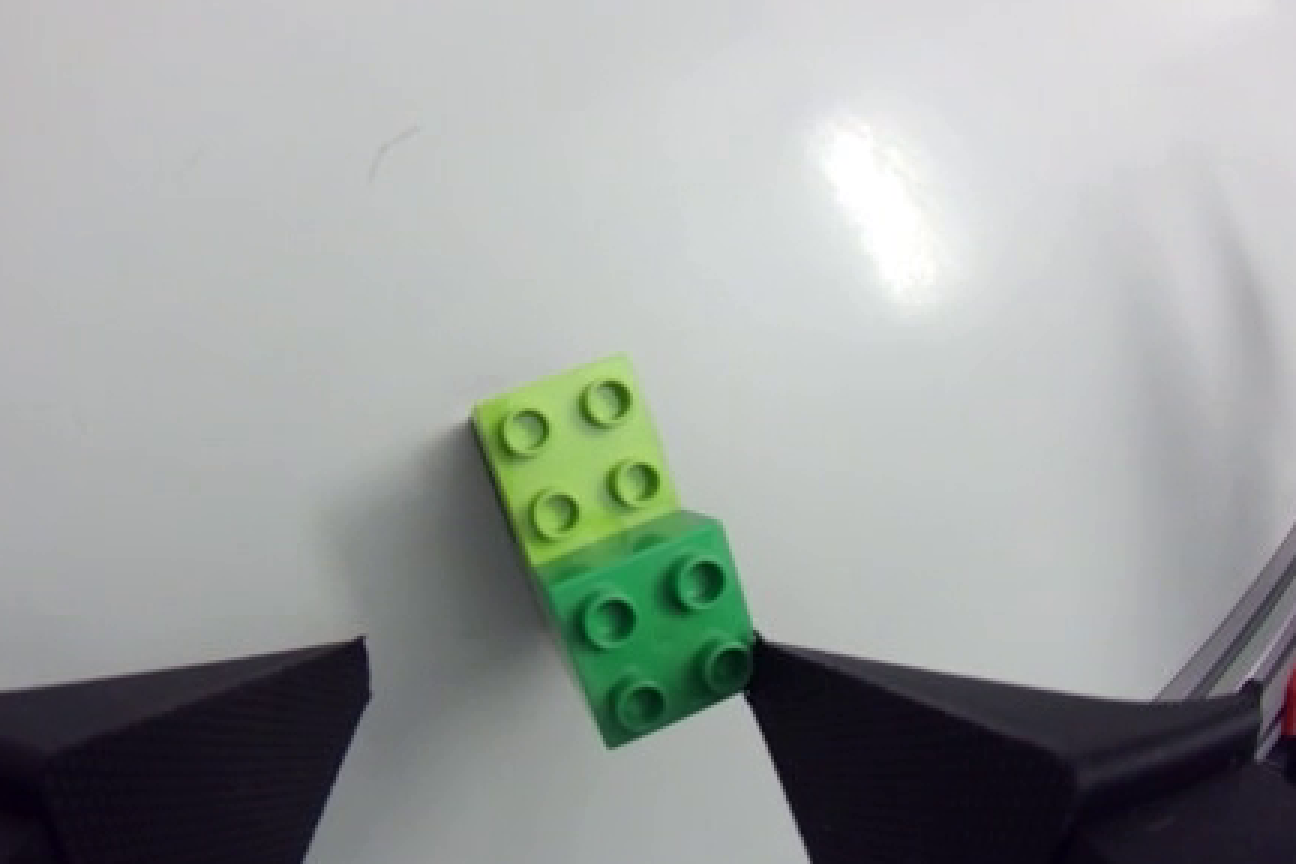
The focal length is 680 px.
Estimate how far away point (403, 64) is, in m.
0.17
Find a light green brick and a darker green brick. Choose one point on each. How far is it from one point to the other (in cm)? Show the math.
Light green brick: at (583, 457), depth ≈ 12.5 cm
Darker green brick: at (655, 619), depth ≈ 10.8 cm
Gap in the image plane ≈ 2.9 cm
Depth gap = 12.5 - 10.8 = 1.7 cm
Total distance = sqrt(gap in the image plane^2 + depth gap^2) = sqrt(2.9^2 + 1.7^2) = 3.4 cm
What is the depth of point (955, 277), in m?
0.19
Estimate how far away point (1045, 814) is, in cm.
4.5
